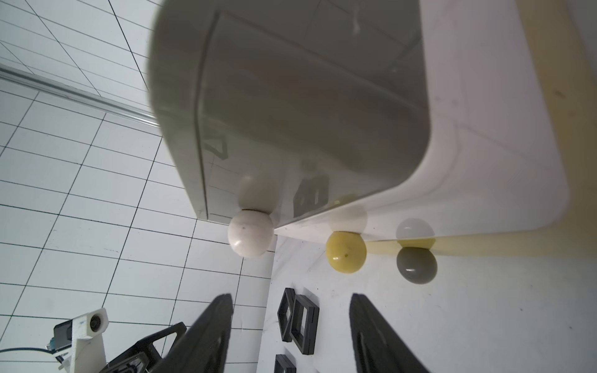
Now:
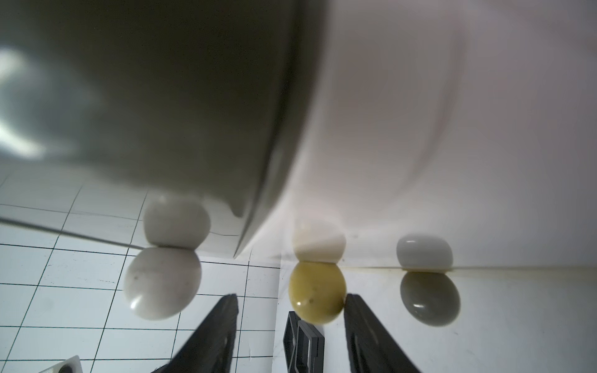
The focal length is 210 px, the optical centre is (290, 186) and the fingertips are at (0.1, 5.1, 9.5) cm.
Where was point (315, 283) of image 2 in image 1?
[348, 244]
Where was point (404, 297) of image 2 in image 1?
[398, 263]
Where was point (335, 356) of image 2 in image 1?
[330, 321]
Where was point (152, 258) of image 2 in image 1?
[251, 216]
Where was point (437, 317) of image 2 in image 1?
[420, 277]
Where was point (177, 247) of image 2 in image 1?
[261, 211]
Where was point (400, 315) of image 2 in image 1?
[394, 277]
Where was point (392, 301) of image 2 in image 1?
[390, 266]
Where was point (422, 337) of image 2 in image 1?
[405, 296]
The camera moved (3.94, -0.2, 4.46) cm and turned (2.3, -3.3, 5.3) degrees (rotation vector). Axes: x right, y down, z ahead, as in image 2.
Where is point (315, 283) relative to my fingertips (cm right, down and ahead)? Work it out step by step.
Same point in image 1: (348, 244)
Lens distortion: small
Without the rotation = (348, 244) rotated by (-2.3, 3.3, -5.3) degrees = (368, 248)
Shift in x = 368 - 315 = 53 px
Pixels from centre = 368 - 290 = 78 px
Depth = (focal length * move right - pixels from centre * move ahead) / shift = (210 * 3.94 - 78 * 4.46) / 53 = (827.4 - 347.88) / 53 = 479.52 / 53 = 9.0 cm
Right of the camera: about 1.1 cm
Down from the camera: about 3.9 cm
From the fingertips = (right, down, depth) - fingertips = (1.1, 3.9, 9.0) - (0.1, 5.1, 9.5) = (1.0, -1.2, -0.5) cm
Between the fingers? maybe
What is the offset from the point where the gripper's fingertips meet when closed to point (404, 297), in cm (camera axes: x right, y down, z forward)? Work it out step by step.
Same point in image 1: (398, 263)
Lens distortion: small
Without the rotation = (398, 263) rotated by (-2.3, 3.3, -5.3) degrees = (423, 264)
Shift in y = 264 - 297 = -33 px
Pixels from centre = 264 - 186 = 78 px
Depth = (focal length * move down - pixels from centre * move ahead) / shift = (210 * (-0.2) - 78 * 4.46) / (-33) = (-42 - 347.88) / (-33) = -389.88 / (-33) = 11.8 cm
Right of the camera: about 6.4 cm
Down from the camera: about 5.8 cm
From the fingertips = (right, down, depth) - fingertips = (6.4, 5.8, 11.8) - (0.1, 5.1, 9.5) = (6.3, 0.7, 2.3) cm
Between the fingers? no
